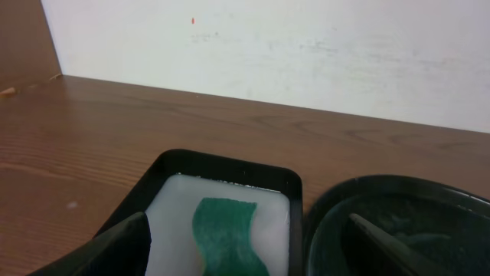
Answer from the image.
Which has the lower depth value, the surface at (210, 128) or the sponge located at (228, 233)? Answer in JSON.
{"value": "sponge located at (228, 233)"}

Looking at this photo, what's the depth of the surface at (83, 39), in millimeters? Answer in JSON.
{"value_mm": 572}

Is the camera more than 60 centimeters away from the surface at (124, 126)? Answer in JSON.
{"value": false}

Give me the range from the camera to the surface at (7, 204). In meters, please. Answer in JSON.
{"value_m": 0.29}

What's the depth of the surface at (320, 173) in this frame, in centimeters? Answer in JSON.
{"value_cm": 39}

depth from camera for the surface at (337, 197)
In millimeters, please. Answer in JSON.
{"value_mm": 337}

